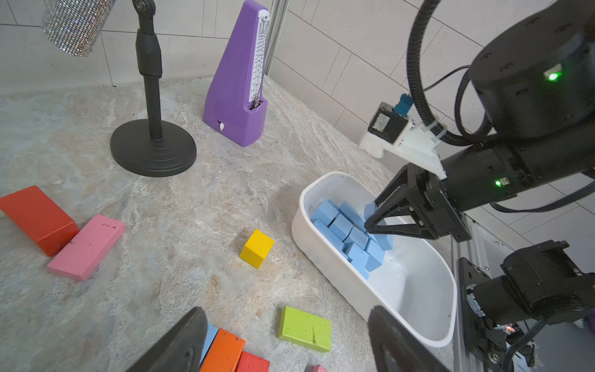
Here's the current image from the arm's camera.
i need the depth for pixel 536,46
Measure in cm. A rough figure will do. Estimated at 14 cm.
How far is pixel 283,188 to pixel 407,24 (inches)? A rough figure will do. Approximately 18 in.
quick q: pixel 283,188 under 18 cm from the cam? no
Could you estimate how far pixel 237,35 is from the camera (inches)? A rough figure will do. The camera is 12 in from pixel 237,35.
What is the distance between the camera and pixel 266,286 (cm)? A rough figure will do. Pixel 266,286 sits about 26 cm away.
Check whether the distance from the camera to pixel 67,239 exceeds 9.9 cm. yes
